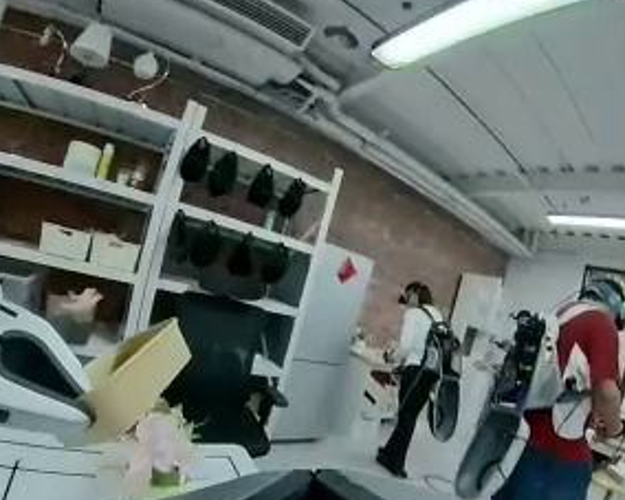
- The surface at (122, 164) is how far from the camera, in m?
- 2.235 m
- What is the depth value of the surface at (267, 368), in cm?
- 216.5 cm
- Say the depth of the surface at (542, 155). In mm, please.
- 2831 mm
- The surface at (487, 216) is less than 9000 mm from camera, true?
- yep
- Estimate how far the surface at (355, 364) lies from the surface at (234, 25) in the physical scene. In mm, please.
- 2775 mm
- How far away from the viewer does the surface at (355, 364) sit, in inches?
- 111.1 in
